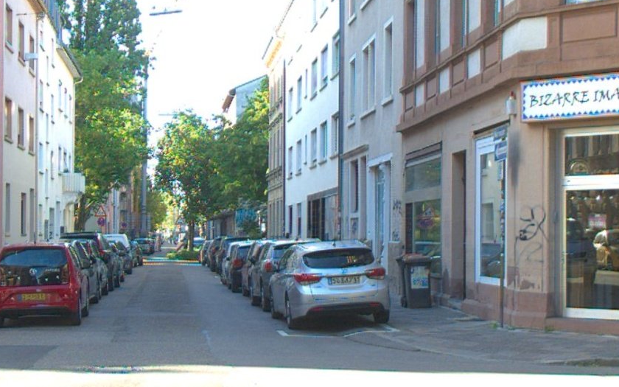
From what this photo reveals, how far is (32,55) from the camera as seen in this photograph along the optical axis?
48.2m

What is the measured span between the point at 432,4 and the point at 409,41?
2477 mm

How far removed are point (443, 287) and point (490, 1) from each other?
6219 millimetres

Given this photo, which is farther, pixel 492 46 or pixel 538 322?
pixel 492 46

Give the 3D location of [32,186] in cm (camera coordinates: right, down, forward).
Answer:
(-1196, -31, 5059)

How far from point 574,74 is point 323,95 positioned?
26931mm

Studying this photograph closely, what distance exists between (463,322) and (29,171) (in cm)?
3260

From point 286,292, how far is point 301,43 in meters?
34.8

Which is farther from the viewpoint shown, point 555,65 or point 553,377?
point 555,65

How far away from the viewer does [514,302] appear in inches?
797

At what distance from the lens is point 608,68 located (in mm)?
18886

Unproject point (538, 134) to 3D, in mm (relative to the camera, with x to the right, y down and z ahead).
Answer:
(3702, -909, 19858)

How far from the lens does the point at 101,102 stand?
77779 mm

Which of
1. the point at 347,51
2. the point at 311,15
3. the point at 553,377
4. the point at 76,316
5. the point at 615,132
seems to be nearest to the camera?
the point at 553,377

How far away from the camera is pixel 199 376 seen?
13.0 meters

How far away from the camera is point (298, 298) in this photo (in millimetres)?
20966

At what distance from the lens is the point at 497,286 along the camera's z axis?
70.5 ft

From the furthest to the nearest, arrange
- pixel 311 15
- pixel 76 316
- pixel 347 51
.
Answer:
1. pixel 311 15
2. pixel 347 51
3. pixel 76 316

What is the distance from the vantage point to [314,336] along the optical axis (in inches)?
786

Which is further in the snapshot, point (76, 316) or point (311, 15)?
point (311, 15)

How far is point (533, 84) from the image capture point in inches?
777

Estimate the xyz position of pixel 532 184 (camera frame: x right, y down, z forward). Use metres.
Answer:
(3.62, -0.13, 19.88)

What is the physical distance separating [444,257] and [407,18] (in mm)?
6913
